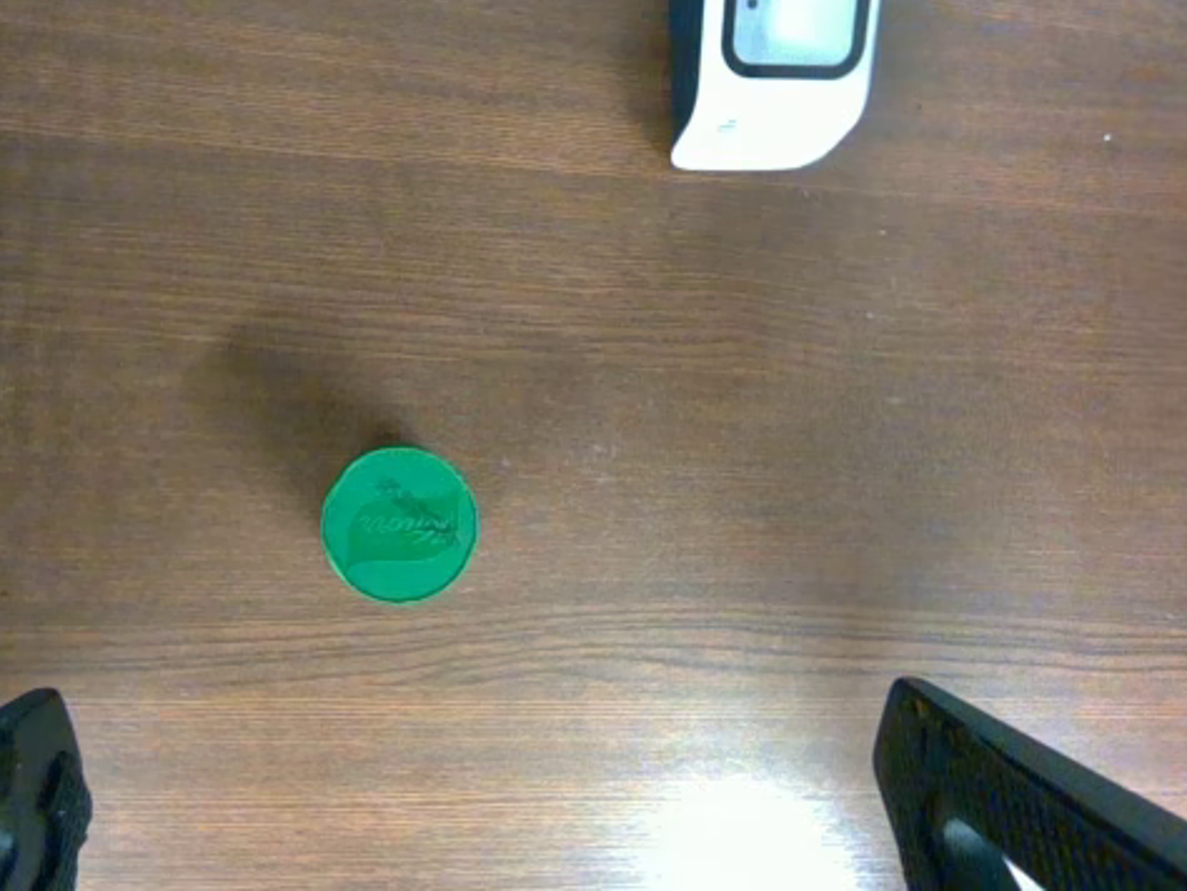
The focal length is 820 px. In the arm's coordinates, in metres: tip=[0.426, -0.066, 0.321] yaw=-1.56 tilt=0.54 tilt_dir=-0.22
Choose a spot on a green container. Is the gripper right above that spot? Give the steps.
Green container: at (399, 524)
Spot straight below the gripper: (398, 561)
Gap right in the picture ≈ 0.000 m
Gap up in the picture ≈ 0.015 m
Picture right, in the arm's axes = (cos(yaw), sin(yaw)) = (cos(-1.56), sin(-1.56)) = (0.011, -1.000)
Picture up, in the arm's axes = (-sin(yaw), cos(yaw)) = (1.000, 0.011)
Move = gap right * picture right + gap up * picture up = 0.000 * (0.011, -1.000) + 0.015 * (1.000, 0.011) = (0.015, 0.000) m
Target = tip + move = (0.426, -0.066) + (0.015, 0.000) = (0.441, -0.066) m
Distance to move = sqrt(0.015^2 + 0.000^2) = 0.015 m
Lined up (within 0.02 m)? 0.015 < 0.02, so yes
